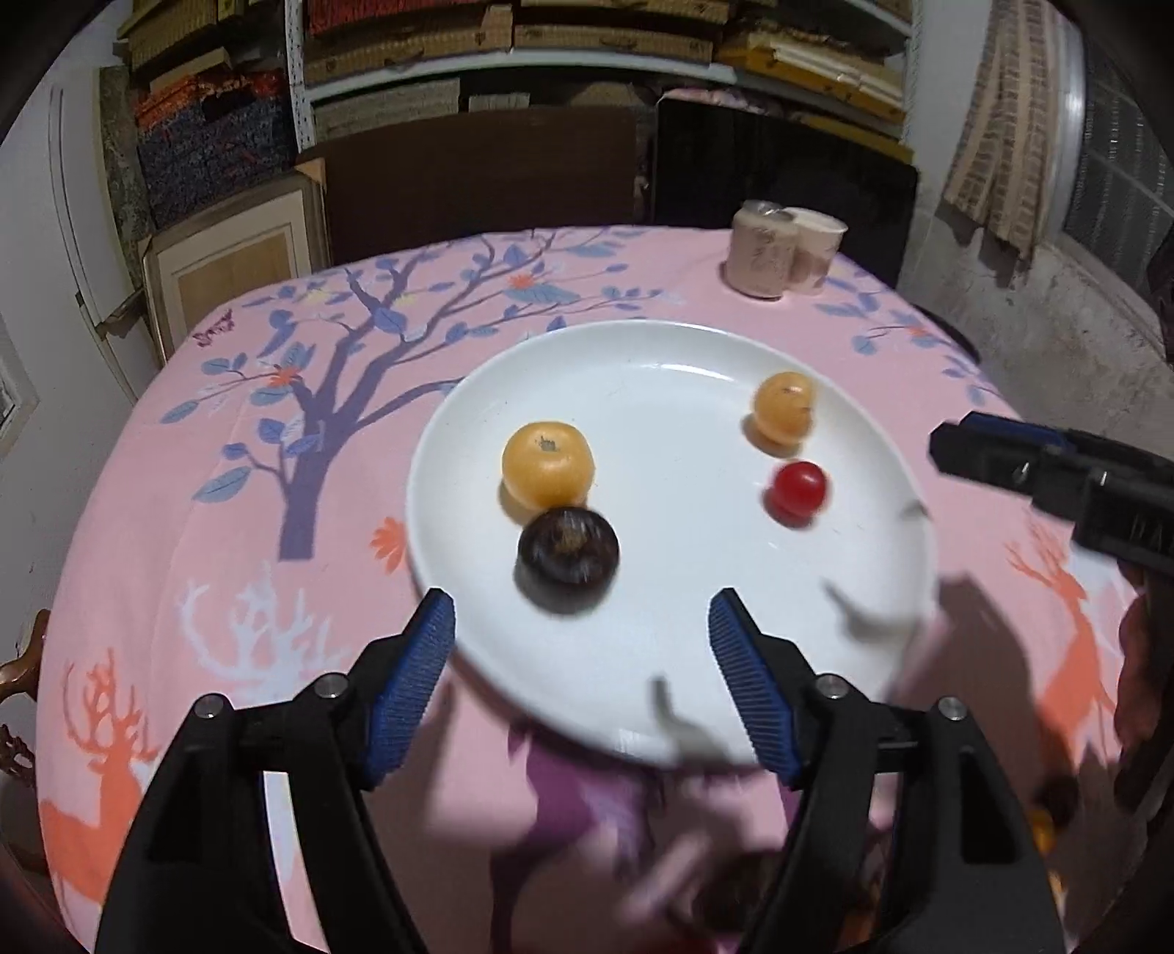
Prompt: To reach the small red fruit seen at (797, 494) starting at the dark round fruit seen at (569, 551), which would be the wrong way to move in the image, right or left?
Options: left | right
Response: left

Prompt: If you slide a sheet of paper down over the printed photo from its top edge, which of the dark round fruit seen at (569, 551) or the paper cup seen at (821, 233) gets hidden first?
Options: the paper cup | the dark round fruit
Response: the paper cup

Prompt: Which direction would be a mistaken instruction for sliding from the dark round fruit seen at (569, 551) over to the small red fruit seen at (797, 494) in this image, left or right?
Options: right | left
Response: left

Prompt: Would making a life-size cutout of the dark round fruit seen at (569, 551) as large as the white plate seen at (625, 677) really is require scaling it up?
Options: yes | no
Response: yes

